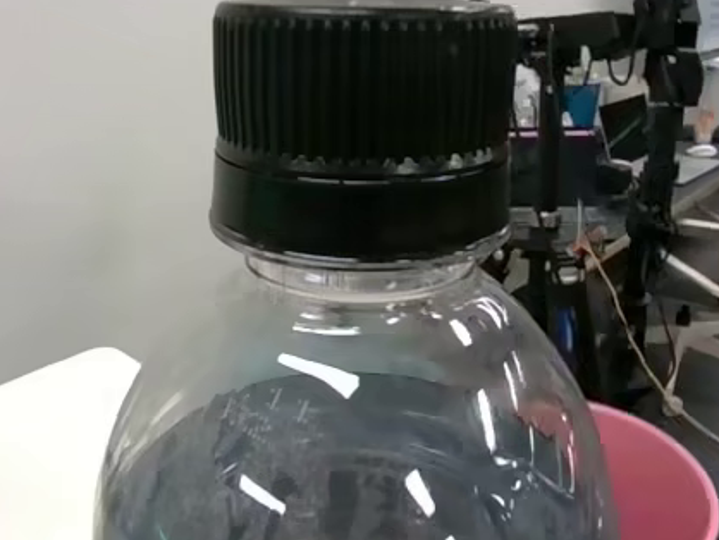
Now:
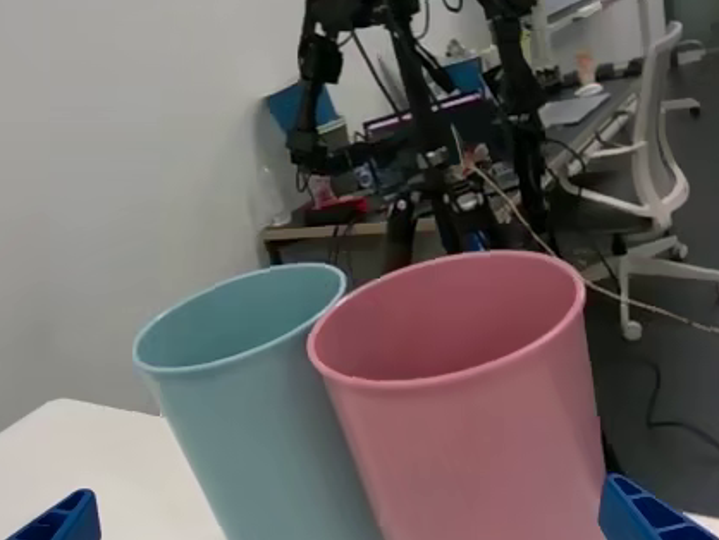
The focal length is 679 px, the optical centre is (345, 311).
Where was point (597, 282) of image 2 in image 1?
[653, 346]
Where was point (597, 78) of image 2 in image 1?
[713, 139]
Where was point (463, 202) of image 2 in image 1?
[564, 274]
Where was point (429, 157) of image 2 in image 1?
[542, 217]
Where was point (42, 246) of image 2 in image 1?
[124, 173]
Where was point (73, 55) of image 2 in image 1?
out of view
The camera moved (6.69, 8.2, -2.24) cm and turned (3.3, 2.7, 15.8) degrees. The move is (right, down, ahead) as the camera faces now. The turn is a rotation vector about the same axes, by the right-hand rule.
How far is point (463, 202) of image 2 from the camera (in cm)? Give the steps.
Same point in image 1: (564, 274)
Lens distortion: small
Without the rotation = (564, 274) rotated by (-3.3, -2.7, -15.8) degrees = (516, 260)
Parallax in y = 260 - 202 = 58 px
Pixels from centre = 260 - 311 = -51 px
Depth = (focal length × move down - pixels from centre × move ahead) / parallax = (679 × 8.2 - (-51) × (-2.24)) / 58 = (5567.8 - 114.24) / 58 = 5453.56 / 58 = 94.0 cm
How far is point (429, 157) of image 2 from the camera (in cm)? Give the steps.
Same point in image 1: (542, 217)
Lens distortion: small
Without the rotation = (542, 217) rotated by (-3.3, -2.7, -15.8) degrees = (480, 212)
Parallax in y = 212 - 157 = 55 px
Pixels from centre = 212 - 311 = -99 px
Depth = (focal length × move down - pixels from centre × move ahead) / parallax = (679 × 8.2 - (-99) × (-2.24)) / 55 = (5567.8 - 221.76) / 55 = 5346.04 / 55 = 97.2 cm
